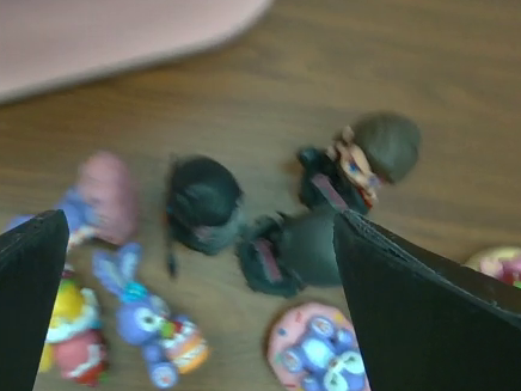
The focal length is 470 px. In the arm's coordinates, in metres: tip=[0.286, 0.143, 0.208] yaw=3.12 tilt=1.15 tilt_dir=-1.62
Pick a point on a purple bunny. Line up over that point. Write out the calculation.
Purple bunny: at (175, 348)
Spot straight below the gripper: (185, 260)
Offset right in the picture ≈ -0.007 m
Offset up in the picture ≈ -0.055 m
Picture right, in the arm's axes = (cos(yaw), sin(yaw)) = (cos(3.12), sin(3.12)) = (-1.000, 0.022)
Picture up, in the arm's axes = (-sin(yaw), cos(yaw)) = (-0.022, -1.000)
Move = offset right × picture right + offset up × picture up = -0.007 × (-1.000, 0.022) + (-0.055) × (-0.022, -1.000) = (0.008, 0.055) m
Goal = tip + move = (0.286, 0.143) + (0.008, 0.055) = (0.294, 0.198) m
Distance to move = √(0.008² + 0.055²) = 0.056 m
Lined up to begin with (within 0.02 m)? 0.056 ≥ 0.02, so no
